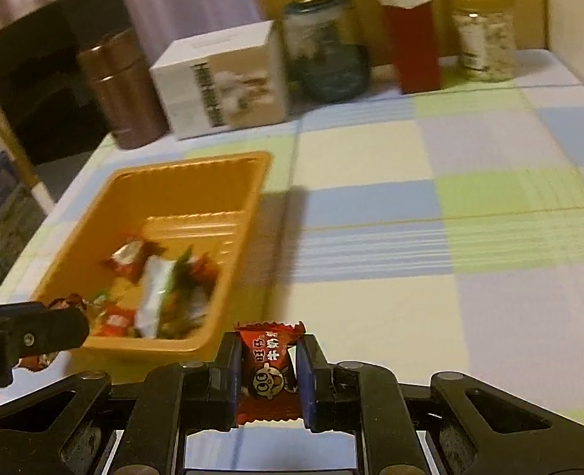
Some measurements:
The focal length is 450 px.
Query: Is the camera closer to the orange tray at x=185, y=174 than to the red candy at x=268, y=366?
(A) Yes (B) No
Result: B
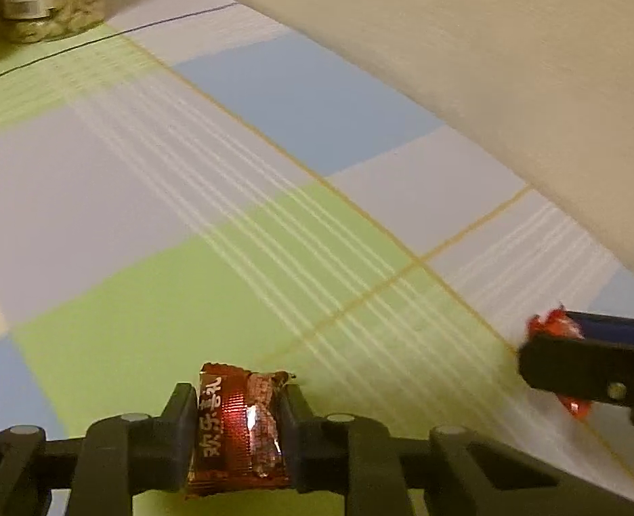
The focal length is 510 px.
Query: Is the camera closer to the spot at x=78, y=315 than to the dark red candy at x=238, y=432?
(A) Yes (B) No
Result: B
